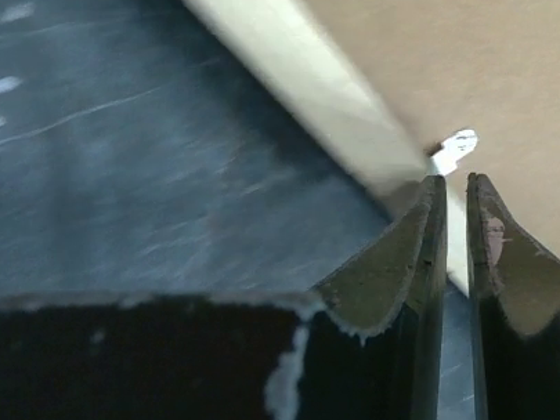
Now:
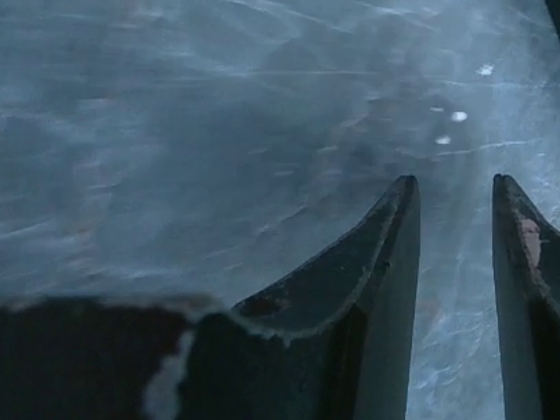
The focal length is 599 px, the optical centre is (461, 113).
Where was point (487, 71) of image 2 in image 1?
[18, 12]
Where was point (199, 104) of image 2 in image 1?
out of view
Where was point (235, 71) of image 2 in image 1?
out of view
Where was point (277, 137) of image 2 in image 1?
out of view
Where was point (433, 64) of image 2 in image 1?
out of view
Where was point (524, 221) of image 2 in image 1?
on the gripper
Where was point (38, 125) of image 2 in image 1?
out of view
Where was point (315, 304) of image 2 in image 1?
on the gripper
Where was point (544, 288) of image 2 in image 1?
on the gripper
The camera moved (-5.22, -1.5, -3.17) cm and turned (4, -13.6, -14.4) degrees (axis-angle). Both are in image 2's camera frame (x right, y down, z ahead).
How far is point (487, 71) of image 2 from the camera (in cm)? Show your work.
Match in image 1: (18, 12)
Lens distortion: too large to triangulate
Depth by eye ≈ 15.2 cm
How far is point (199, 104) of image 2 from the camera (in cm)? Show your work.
Match in image 1: out of view, so can't triangulate
Depth by eye ≈ 13.0 cm
